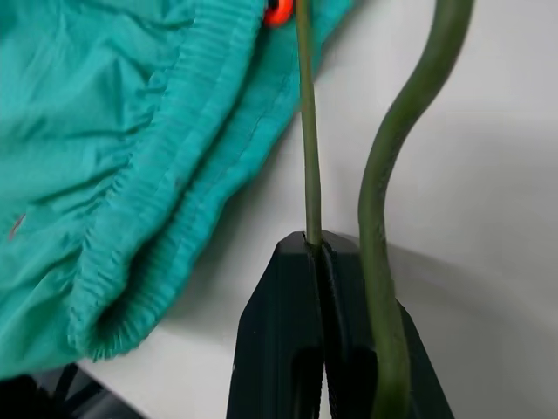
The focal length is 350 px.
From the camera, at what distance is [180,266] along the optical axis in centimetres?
8.7

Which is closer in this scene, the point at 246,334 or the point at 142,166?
the point at 246,334

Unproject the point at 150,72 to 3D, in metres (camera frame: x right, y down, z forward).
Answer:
(-0.039, -0.042, 0.106)

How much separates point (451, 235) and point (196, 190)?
0.219ft

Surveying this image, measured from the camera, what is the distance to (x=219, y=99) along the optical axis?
0.295 ft

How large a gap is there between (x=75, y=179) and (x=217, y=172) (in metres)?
0.04

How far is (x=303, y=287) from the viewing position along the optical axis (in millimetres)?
65

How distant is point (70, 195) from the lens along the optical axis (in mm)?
103

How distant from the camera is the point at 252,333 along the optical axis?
0.06m

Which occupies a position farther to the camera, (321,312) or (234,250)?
(234,250)

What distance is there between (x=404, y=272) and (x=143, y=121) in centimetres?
8.6

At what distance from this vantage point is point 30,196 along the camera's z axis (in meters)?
0.10

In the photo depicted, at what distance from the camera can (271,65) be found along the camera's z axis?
92 mm

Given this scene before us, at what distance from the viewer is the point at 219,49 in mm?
89

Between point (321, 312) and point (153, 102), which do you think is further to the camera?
point (153, 102)

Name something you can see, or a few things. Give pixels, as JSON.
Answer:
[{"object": "wire hanger", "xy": [307, 131]}]

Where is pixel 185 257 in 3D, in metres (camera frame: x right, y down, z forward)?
(-0.023, 0.012, 0.088)

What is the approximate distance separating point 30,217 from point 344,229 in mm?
94
